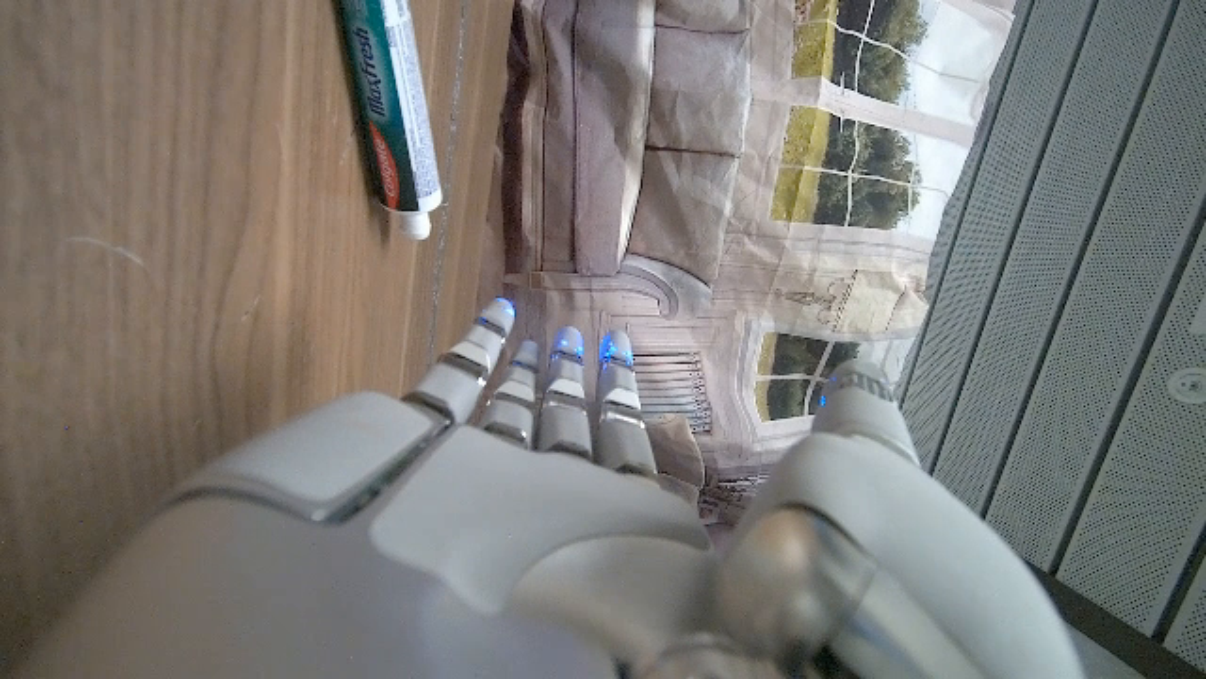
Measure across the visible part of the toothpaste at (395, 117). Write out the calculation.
Physical size ≈ 3.5 cm
Edge pixels: (360, 124), (426, 112)
Size in the image = √((426 − 360)² + (124 − 112)²) = 67 px
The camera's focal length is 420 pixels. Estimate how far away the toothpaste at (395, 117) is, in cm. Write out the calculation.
Depth = focal length × physical size / size in the image = 420 × 3.5 / 67 = 21.9 cm
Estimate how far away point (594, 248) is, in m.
0.65
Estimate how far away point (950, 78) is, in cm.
72.3
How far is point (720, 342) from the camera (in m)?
0.76
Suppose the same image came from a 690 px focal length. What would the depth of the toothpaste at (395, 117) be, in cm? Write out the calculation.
Depth = focal length × physical size / size in the image = 690 × 3.5 / 67 = 36.0 cm
